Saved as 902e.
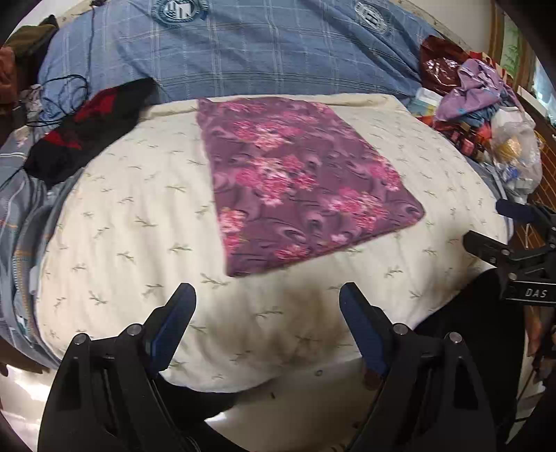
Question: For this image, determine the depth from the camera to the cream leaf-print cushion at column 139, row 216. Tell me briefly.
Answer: About 0.21 m from the camera.

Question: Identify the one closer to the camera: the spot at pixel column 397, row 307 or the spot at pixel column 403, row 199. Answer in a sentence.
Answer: The spot at pixel column 397, row 307 is closer.

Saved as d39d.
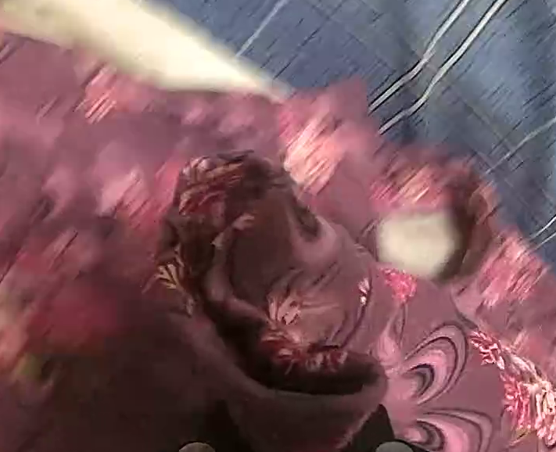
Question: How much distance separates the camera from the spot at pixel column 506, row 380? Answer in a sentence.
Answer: The depth is 0.15 m.

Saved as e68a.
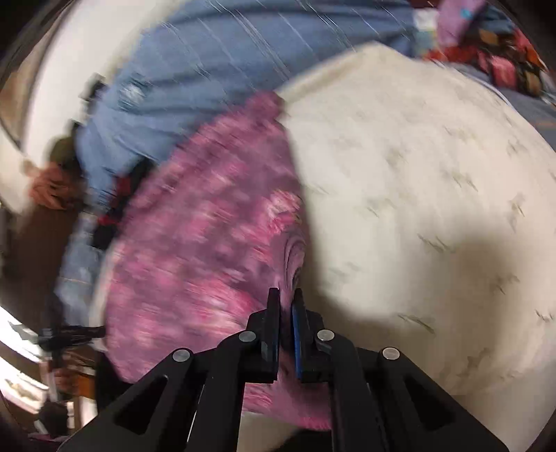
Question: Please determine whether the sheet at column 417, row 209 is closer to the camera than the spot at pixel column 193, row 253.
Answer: Yep.

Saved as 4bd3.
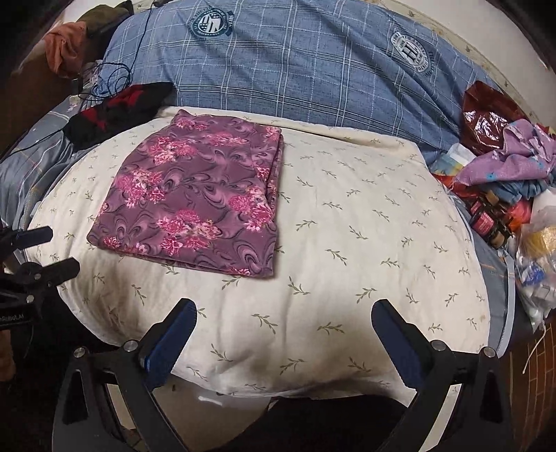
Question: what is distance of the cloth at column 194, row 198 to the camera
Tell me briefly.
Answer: Approximately 0.23 m.

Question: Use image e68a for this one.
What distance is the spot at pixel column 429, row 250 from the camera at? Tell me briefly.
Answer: Approximately 0.11 m.

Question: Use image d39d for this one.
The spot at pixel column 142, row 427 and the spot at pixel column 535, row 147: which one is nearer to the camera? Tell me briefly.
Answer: The spot at pixel column 142, row 427, I think.

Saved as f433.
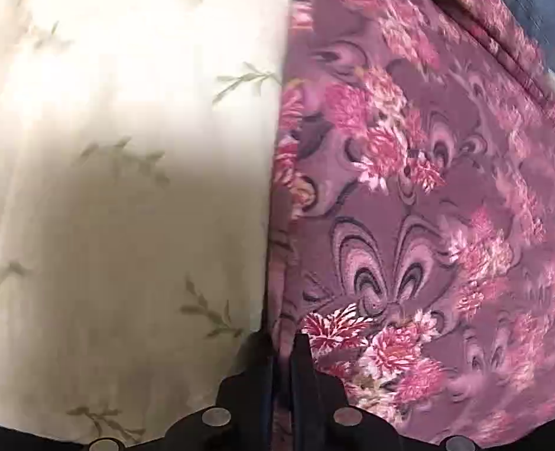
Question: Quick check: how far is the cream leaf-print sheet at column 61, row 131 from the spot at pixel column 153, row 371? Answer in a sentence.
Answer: I'd say 0.07 m.

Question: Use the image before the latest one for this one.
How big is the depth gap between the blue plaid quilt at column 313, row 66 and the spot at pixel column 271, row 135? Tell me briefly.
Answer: Approximately 0.07 m.

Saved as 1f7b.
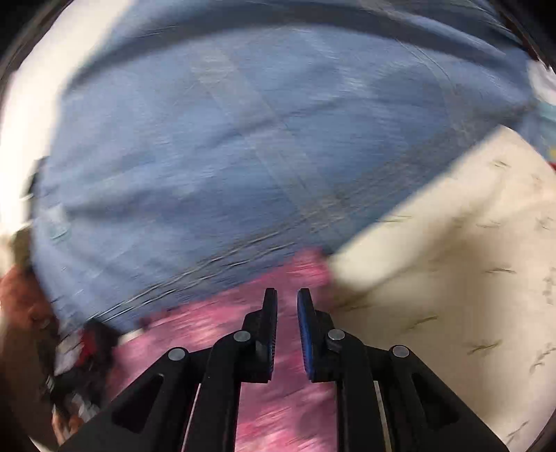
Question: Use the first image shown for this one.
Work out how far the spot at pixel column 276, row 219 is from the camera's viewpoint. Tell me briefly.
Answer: About 0.18 m.

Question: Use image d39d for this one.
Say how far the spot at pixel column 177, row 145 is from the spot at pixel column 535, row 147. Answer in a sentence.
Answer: It's about 0.18 m.

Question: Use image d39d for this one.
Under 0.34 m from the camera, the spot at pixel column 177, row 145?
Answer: Yep.

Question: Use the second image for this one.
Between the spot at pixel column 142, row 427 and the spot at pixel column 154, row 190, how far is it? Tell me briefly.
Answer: Around 0.07 m.

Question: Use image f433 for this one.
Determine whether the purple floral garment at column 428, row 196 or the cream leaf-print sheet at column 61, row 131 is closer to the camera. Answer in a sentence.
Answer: The nearer one is the cream leaf-print sheet.

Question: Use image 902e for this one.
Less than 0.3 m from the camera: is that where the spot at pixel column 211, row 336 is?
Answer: Yep.

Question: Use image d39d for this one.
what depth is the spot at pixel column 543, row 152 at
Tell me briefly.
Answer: Close to 0.23 m.

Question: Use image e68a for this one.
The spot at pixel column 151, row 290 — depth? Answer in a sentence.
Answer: The depth is 0.23 m.

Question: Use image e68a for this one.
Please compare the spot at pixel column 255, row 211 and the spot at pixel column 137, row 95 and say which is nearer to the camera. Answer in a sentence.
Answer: The spot at pixel column 255, row 211 sits closer.

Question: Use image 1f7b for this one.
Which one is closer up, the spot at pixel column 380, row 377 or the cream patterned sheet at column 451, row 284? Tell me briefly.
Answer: The spot at pixel column 380, row 377.

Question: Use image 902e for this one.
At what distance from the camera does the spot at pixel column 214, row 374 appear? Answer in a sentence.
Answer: I'd say 0.16 m.

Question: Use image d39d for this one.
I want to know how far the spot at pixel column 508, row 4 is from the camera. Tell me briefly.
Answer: Somewhere near 0.18 m.

